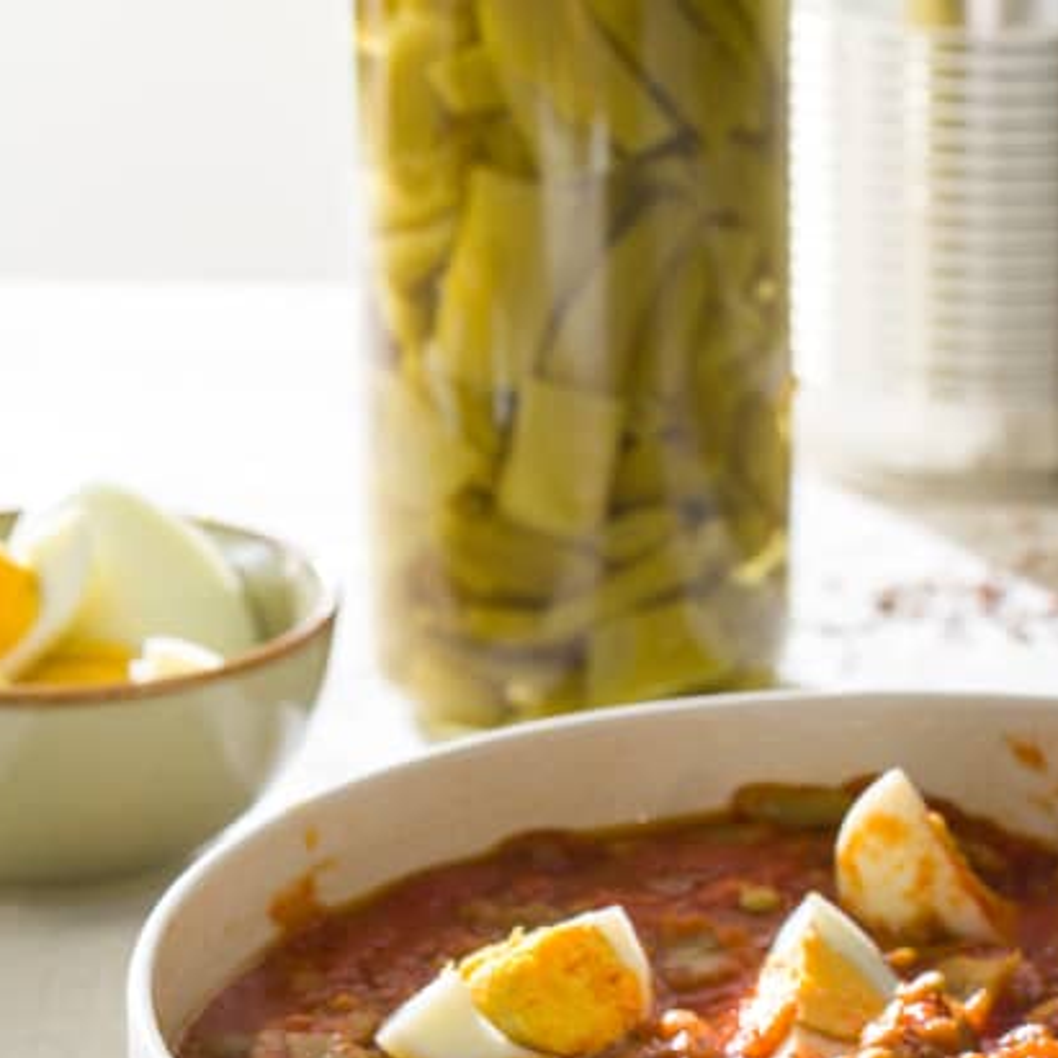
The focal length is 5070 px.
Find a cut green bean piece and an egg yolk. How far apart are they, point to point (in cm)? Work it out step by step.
Cut green bean piece: at (559, 459), depth ≈ 109.1 cm
Egg yolk: at (557, 989), depth ≈ 86.6 cm
Offset across the image ≈ 10.7 cm
Depth offset = 109.1 − 86.6 = 22.5 cm
Distance = √(offset across the image² + depth offset²) = √(10.7² + 22.5²) = 24.9 cm
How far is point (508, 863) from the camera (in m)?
0.941
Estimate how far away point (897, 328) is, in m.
1.294
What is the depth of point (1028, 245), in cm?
127.6
